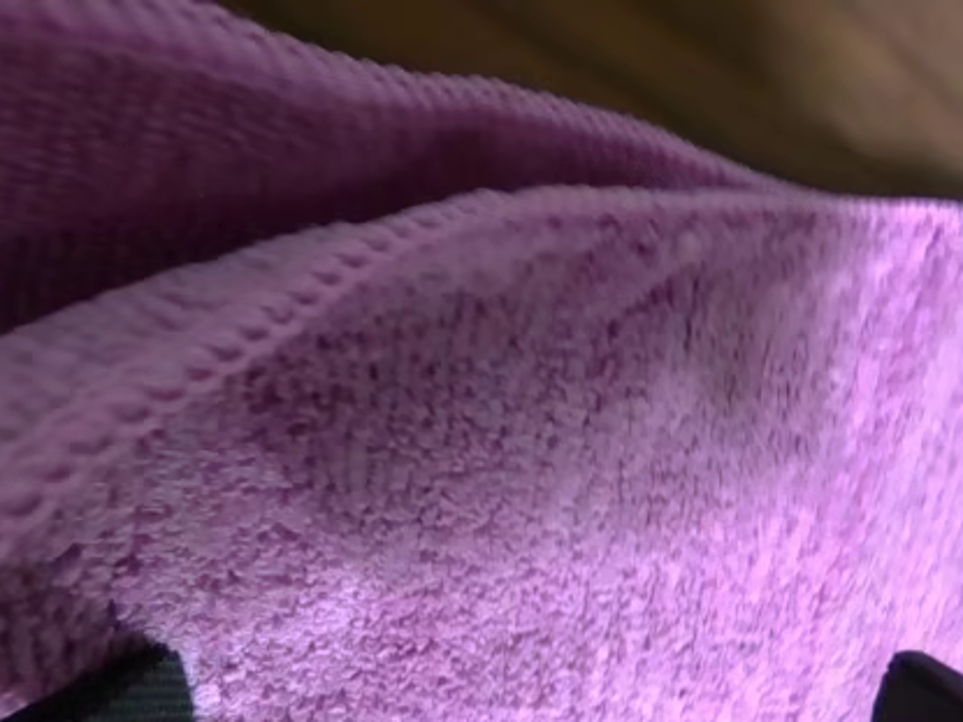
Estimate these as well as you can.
Q1. What's the move from fingertips to the purple terry cloth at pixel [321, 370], per gripper axis?
A1. Left 0.9 inches, then up 1.5 inches, then forward 0.5 inches

